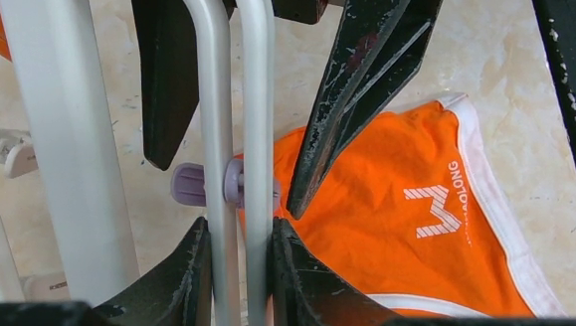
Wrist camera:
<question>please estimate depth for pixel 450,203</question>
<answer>About 11.8 in.</answer>
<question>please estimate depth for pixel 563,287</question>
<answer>About 12.2 in.</answer>
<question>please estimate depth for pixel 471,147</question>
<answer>About 12.0 in.</answer>
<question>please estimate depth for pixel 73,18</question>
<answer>About 4.5 in.</answer>
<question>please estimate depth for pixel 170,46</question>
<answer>About 5.5 in.</answer>
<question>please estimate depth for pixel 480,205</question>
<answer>About 12.0 in.</answer>
